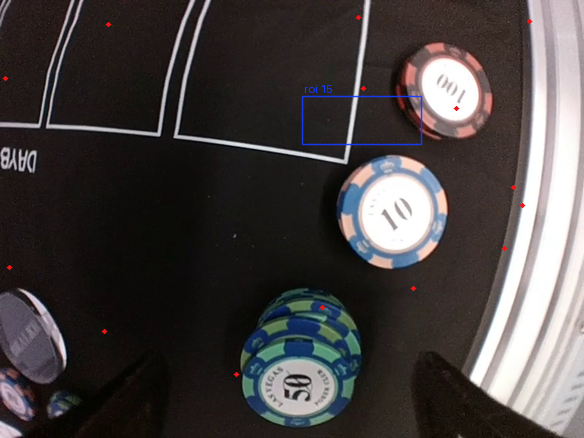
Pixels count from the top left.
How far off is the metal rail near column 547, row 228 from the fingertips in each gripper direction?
Should be 129 mm to the right, 30 mm up and 43 mm forward.
